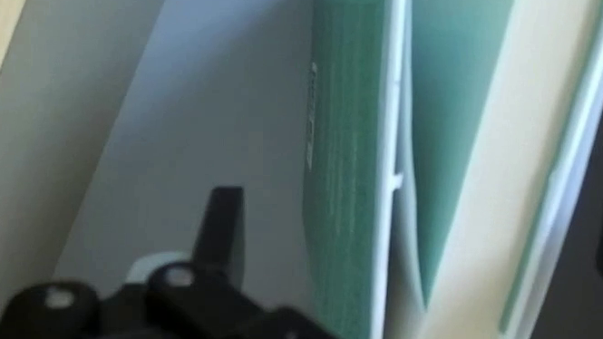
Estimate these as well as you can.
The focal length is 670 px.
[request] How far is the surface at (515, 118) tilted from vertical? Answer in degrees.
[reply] 75
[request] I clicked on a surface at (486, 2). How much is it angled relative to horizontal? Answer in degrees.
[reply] 86
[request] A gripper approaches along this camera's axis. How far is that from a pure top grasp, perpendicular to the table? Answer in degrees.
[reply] 15
